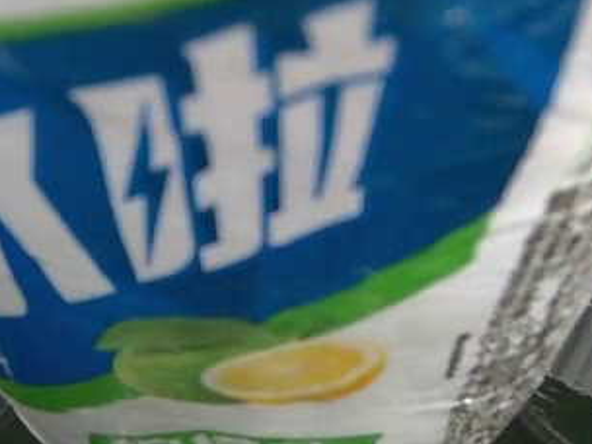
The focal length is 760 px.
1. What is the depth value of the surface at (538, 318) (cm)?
6.9 cm
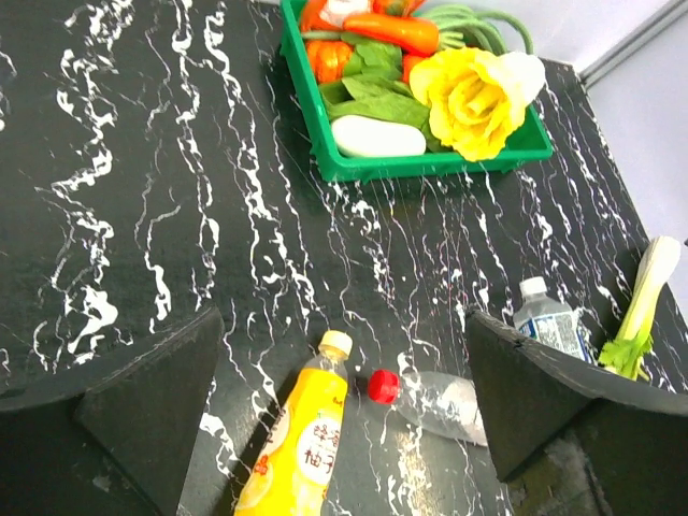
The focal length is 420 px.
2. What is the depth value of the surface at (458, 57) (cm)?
50.2 cm
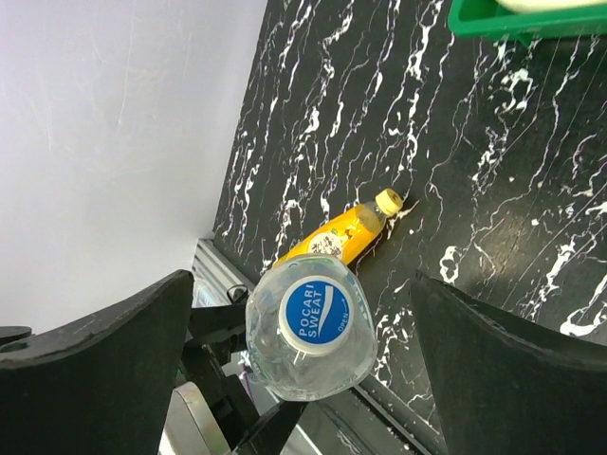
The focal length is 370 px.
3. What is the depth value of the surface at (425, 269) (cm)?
43.9 cm
